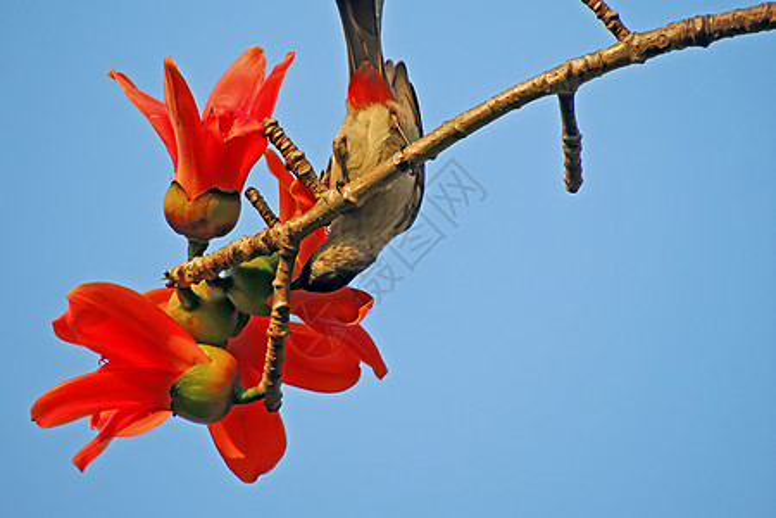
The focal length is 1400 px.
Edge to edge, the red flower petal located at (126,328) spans 3 cm.
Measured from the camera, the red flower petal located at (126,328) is 68 cm away.
